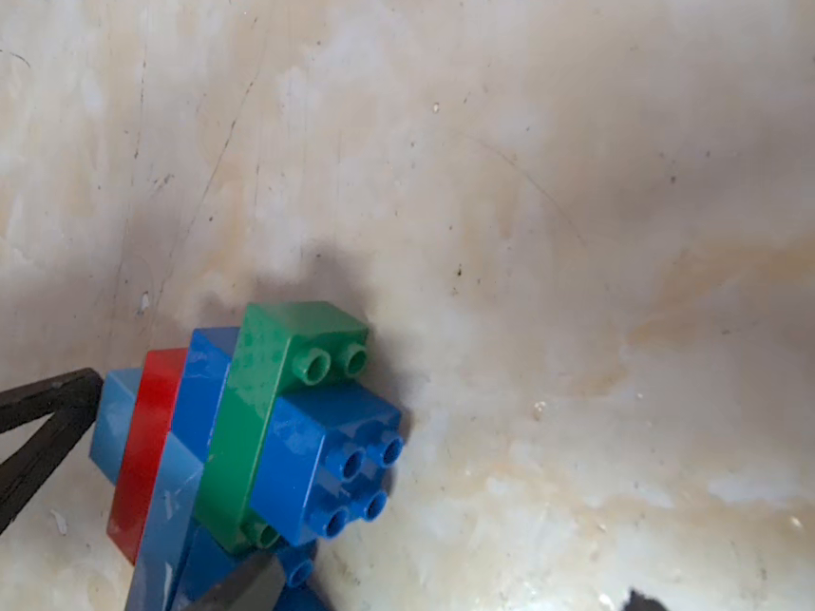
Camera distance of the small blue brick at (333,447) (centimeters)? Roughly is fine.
16 cm.
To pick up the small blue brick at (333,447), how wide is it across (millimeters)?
34 mm.
